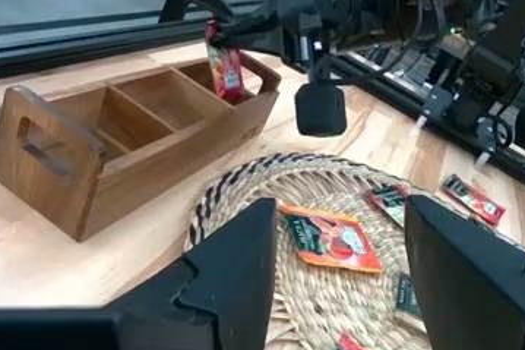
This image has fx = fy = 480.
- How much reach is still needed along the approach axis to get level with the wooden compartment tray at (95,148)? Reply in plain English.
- The axial distance from the jaws to the wooden compartment tray at (95,148) is 14.1 cm.
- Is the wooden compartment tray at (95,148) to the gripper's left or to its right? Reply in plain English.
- The wooden compartment tray at (95,148) lies to the gripper's left.
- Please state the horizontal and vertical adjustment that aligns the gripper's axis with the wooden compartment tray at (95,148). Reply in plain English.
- The alignment correction needed for the wooden compartment tray at (95,148) in the gripper frame is 12.1 cm left and 3.7 cm down.
